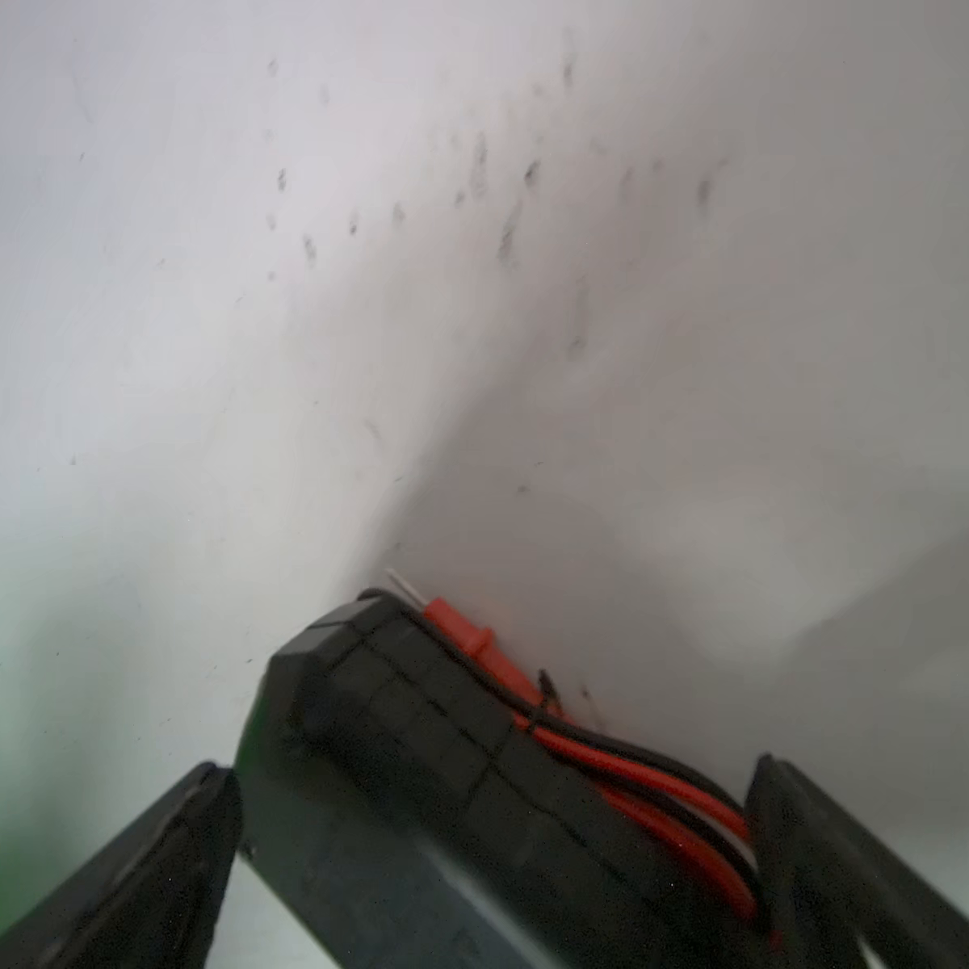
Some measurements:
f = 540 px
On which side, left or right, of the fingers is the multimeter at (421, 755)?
left
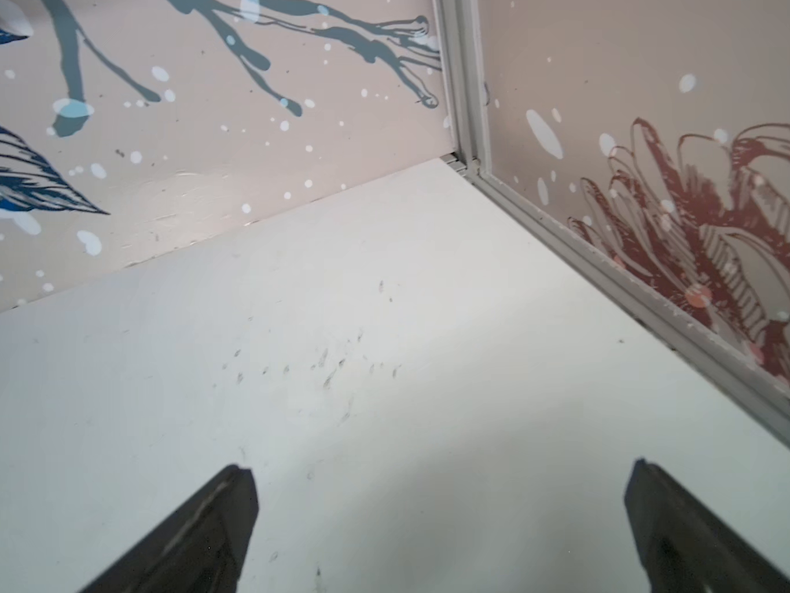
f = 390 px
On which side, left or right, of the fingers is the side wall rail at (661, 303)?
right
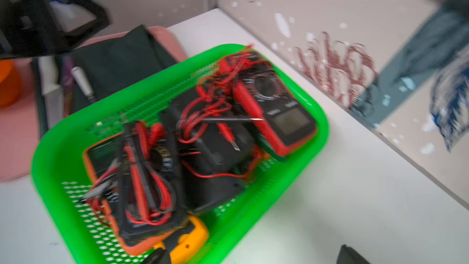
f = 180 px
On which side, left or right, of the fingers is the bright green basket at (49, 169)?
left
